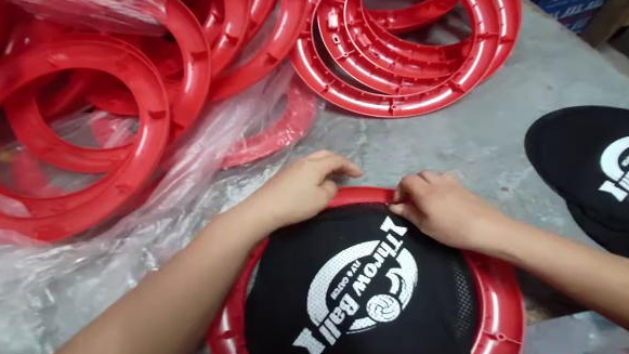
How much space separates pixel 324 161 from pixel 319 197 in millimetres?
46

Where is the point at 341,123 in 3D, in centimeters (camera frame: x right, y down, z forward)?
(4.1, -10.0, 48.8)

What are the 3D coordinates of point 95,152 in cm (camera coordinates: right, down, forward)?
(-26.9, -3.9, 44.4)

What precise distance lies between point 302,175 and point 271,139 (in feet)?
0.499

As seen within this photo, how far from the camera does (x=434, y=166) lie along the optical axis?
42.6 centimetres

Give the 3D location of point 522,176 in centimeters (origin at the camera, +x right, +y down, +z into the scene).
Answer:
(25.8, -0.1, 40.5)

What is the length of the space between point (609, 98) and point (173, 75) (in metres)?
0.615

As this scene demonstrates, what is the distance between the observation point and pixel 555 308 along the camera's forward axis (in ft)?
1.031

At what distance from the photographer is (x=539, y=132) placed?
439 millimetres

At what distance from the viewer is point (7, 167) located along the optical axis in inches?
19.24

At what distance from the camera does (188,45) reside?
39.3cm

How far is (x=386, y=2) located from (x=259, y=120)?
0.477m

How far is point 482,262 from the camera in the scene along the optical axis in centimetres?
32.5

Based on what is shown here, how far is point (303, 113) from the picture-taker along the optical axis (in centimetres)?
46.9

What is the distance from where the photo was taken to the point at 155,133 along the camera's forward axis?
0.354m

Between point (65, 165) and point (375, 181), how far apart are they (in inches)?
15.19

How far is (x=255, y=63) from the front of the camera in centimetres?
42.0

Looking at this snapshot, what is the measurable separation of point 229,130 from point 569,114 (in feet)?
1.516
